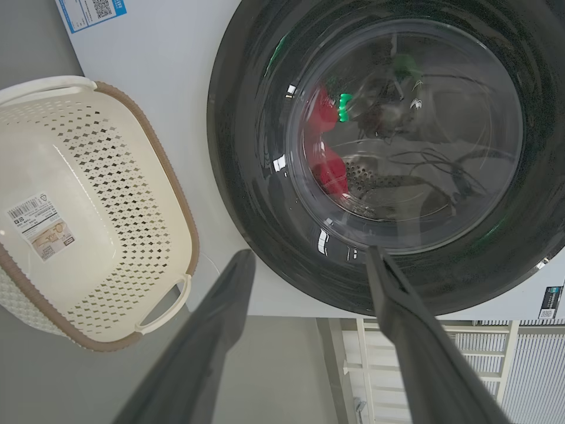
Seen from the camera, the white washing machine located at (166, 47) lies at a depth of 369 mm.
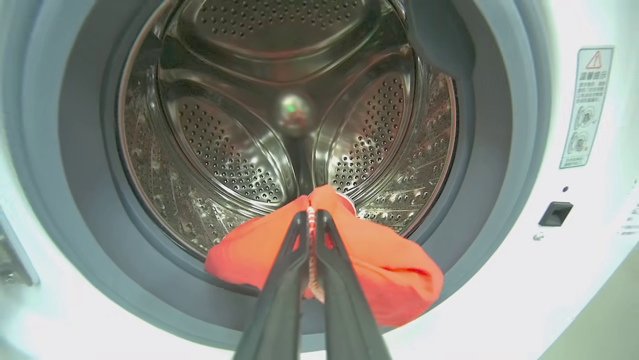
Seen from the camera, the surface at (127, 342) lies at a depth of 170 mm.
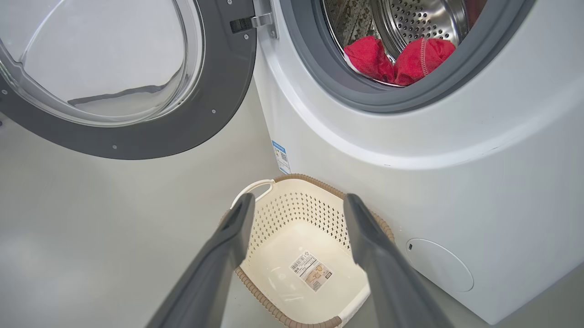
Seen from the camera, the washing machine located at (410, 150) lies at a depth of 296 mm.
